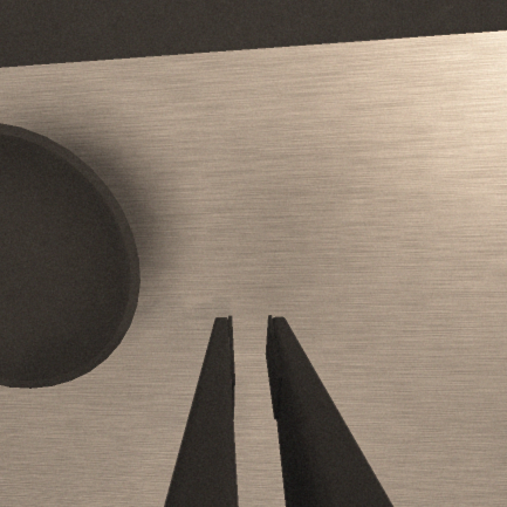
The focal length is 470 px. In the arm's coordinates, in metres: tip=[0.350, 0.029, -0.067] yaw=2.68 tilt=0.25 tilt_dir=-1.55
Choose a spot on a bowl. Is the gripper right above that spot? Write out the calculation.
Bowl: pixel (5, 254)
Where the gripper would land: (252, 298)
Gap right in the picture ~ -0.086 m
Gap up in the picture ~ 0.013 m
Picture right, in the arm's axes = (cos(yaw), sin(yaw)) = (cos(2.68), sin(2.68)) = (-0.895, 0.445)
Picture up, in the arm's axes = (-sin(yaw), cos(yaw)) = (-0.445, -0.895)
Move = gap right * picture right + gap up * picture up = -0.086 * (-0.895, 0.445) + 0.013 * (-0.445, -0.895) = (0.071, -0.050) m
Target = tip + move = (0.350, 0.029) + (0.071, -0.050) = (0.421, -0.021) m
Distance to move = sqrt(0.071**2 + (-0.050)**2) = 0.087 m
Lined up (within 0.02 m)? 0.087 >= 0.02, so no
